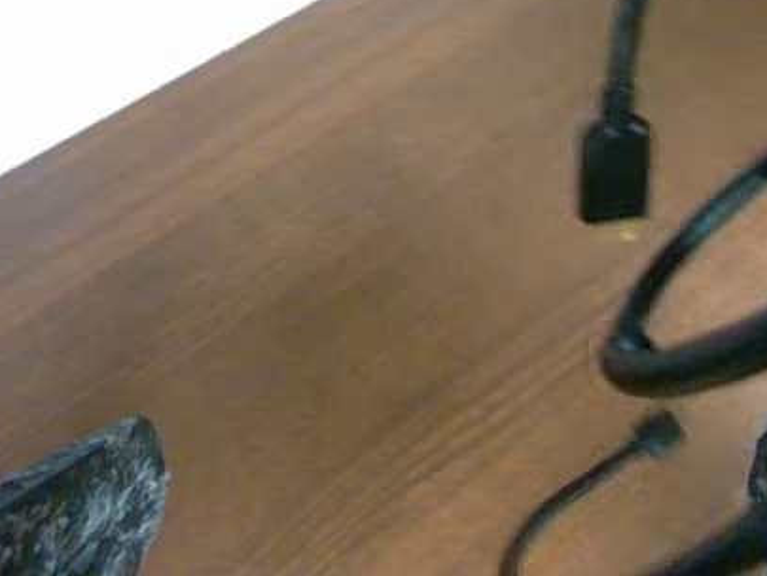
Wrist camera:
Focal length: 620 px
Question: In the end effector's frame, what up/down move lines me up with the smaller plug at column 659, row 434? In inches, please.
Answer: 7 inches down

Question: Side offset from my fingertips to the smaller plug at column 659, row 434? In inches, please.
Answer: 4 inches right

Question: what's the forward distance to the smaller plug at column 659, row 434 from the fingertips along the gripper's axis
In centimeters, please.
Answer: approximately 20 centimeters

